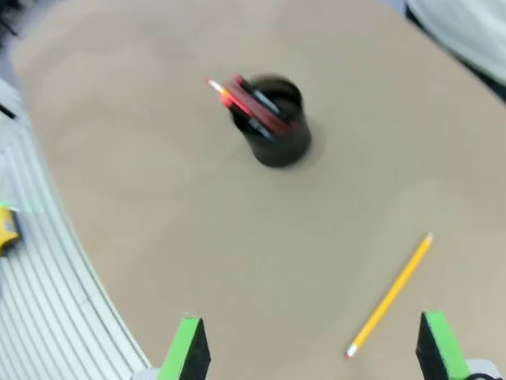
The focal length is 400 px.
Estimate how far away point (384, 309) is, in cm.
45.4
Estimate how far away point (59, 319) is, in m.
0.64
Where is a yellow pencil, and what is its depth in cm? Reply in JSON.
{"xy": [405, 275], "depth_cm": 45.8}
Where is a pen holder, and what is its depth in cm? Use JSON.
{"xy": [288, 146], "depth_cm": 46.8}
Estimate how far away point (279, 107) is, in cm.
48.5
